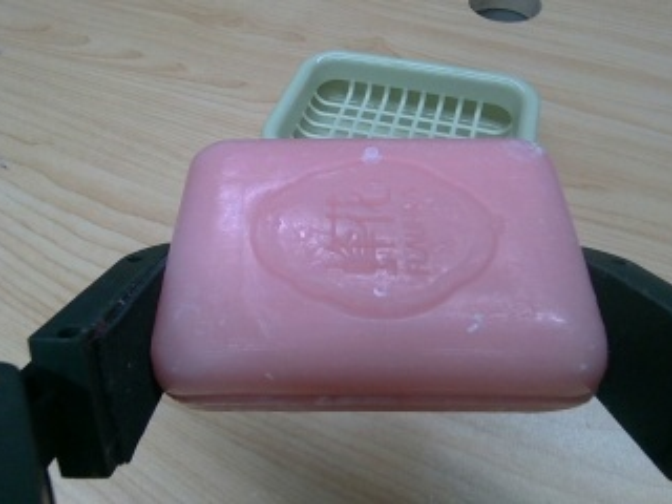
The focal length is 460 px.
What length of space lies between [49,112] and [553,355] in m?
0.315

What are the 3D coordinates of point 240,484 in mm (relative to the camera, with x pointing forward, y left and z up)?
(160, 34, -82)

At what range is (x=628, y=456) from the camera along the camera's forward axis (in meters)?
0.160

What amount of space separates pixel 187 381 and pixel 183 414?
11.4 centimetres

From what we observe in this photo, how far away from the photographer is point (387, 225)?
8.2cm

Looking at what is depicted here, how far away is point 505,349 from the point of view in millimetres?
72

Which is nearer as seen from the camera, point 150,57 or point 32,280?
point 32,280

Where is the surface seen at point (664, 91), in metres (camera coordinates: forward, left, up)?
(0.265, -0.191, 0.094)

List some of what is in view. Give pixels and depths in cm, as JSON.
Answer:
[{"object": "pale green soap dish", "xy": [410, 99], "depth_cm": 24.6}, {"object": "soap bar", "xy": [381, 276], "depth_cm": 7.7}]

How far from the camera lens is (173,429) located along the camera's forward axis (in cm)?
17.2

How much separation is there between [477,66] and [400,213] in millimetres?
243

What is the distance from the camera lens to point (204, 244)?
3.24 inches

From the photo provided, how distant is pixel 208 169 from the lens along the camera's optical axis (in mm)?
91

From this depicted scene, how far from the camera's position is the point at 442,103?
0.243 meters

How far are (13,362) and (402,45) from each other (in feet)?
0.921

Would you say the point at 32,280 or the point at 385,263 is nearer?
the point at 385,263

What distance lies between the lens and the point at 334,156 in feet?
0.297

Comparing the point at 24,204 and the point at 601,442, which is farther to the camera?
the point at 24,204
